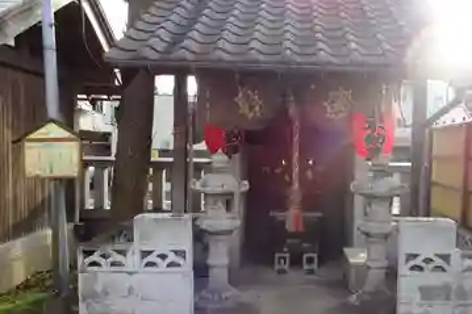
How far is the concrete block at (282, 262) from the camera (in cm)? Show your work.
Endpoints: (281, 251), (281, 273)
True size ≈ 33.7 cm
Size in pixels = 273 - 251 = 22 px
Focal length ≈ 570 px
Depth = focal length * true size / size in pixels = 570 * 33.7 / 22 = 873.1 cm
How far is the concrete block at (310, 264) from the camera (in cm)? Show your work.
Endpoints: (310, 252), (310, 273)
True size ≈ 33.3 cm
Size in pixels = 273 - 252 = 21 px
Depth = focal length * true size / size in pixels = 570 * 33.3 / 21 = 903.9 cm
